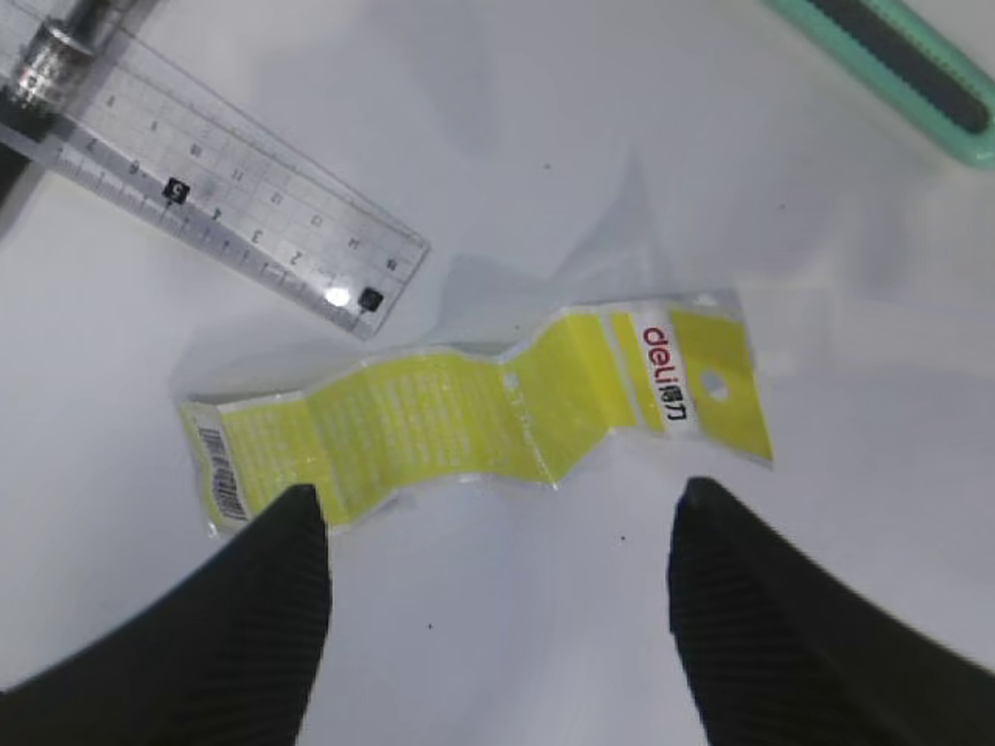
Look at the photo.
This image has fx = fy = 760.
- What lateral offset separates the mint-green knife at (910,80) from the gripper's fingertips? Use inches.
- The off-center distance of the mint-green knife at (910,80) from the gripper centerline is 3.6 in right.
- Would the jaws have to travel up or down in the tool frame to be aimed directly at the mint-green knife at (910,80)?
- To aim directly at the mint-green knife at (910,80), the end effector must shift, in its own frame, up.
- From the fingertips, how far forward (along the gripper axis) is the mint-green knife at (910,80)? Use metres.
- Ignoring sideways offset, the mint-green knife at (910,80) is ahead of the fingertips along the tool axis by 0.071 m.
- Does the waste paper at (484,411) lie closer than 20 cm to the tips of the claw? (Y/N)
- Y.
